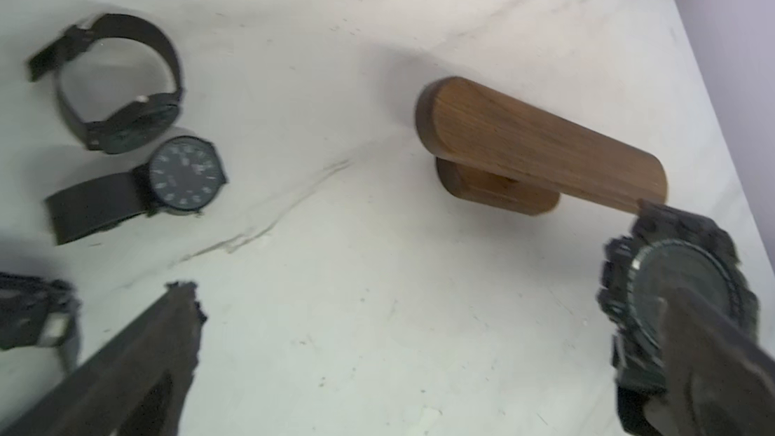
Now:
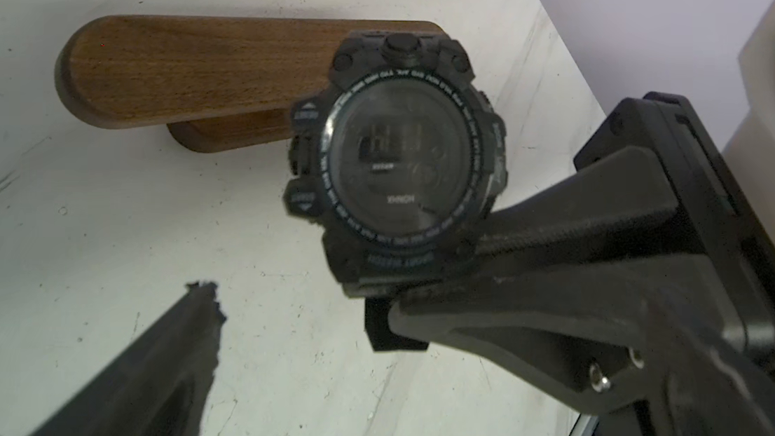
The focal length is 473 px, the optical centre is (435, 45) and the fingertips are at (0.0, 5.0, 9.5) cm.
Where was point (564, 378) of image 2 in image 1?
out of view
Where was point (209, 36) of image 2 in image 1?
[508, 111]
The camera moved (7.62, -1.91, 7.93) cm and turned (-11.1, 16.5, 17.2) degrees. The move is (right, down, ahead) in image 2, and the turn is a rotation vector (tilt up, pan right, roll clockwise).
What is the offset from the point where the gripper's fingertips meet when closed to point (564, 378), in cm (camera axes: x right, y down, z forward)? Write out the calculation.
In image 1: out of view, so can't triangulate
Depth ≈ 13.9 cm
Right of the camera ≈ 3.8 cm
Down from the camera ≈ 9.2 cm
Offset = (right, down, depth) - fingertips = (3.8, 9.2, 13.9) - (0.0, 5.0, 9.5) = (3.8, 4.2, 4.4) cm
Would closing now pinch that exact spot? no
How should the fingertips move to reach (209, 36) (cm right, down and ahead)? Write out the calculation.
In image 1: (508, 111)
Lens distortion: small
Without the rotation = (508, 111) rotated by (11.1, -16.5, -17.2) degrees = (375, 16)
Shift in x = 375 - 209 = 166 px
Pixels from centre = 375 - 435 = -60 px
Depth = (focal length * move right - pixels from centre * move ahead) / shift = (473 * 7.62 - (-60) * 7.93) / 166 = (3604.26 - (-475.8)) / 166 = 4080.06 / 166 = 24.6 cm
Right of the camera = (x - centre x) * depth / focal length = (209 - 435) * 24.6 / 473 = -11.8 cm
Down from the camera = (y - centre y) * depth / focal length = (36 - 45) * 24.6 / 473 = -0.5 cm
Offset = (right, down, depth) - fingertips = (-11.8, -0.5, 24.6) - (0.0, 5.0, 9.5) = (-11.8, -5.5, 15.1) cm
Would closing now pinch that exact spot? no
